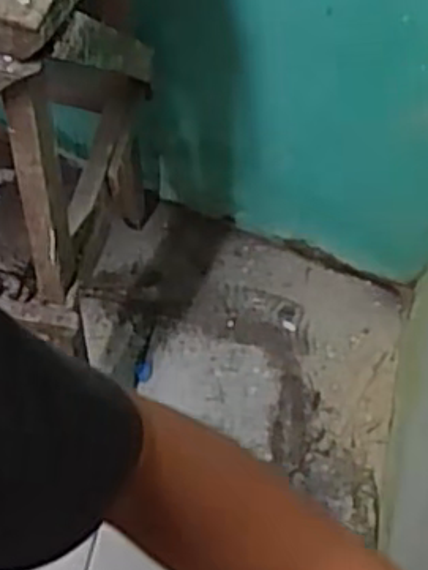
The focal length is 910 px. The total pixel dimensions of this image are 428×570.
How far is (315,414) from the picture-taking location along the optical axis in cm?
172.4

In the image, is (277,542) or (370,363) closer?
(277,542)

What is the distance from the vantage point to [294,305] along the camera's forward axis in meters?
1.857

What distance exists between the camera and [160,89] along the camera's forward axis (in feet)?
5.358

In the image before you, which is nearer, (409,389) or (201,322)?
(409,389)

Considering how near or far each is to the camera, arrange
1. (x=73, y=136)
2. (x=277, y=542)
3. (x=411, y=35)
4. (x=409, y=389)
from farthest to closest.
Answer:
(x=73, y=136)
(x=409, y=389)
(x=411, y=35)
(x=277, y=542)

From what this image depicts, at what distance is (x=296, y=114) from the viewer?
1591 millimetres

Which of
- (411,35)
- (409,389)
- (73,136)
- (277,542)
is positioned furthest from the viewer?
(73,136)

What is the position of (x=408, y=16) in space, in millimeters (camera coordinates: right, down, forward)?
(289, -402, 1379)

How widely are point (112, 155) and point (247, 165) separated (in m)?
0.398

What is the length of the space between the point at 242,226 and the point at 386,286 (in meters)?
0.312

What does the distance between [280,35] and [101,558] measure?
3.032ft

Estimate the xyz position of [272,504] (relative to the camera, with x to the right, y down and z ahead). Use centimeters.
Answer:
(2.8, 10.7, 45.3)

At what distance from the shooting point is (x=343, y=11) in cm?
140.6

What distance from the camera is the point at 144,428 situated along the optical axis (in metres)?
0.463

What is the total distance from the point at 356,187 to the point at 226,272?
338mm

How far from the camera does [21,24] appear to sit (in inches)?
34.25

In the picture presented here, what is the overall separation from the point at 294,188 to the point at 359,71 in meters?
0.308

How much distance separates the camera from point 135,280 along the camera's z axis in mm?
1833

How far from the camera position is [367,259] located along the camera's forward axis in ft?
6.007

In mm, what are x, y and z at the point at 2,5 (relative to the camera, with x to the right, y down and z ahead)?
(-207, -274, 867)

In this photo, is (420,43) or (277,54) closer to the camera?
(420,43)

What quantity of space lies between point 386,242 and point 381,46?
43.8 cm
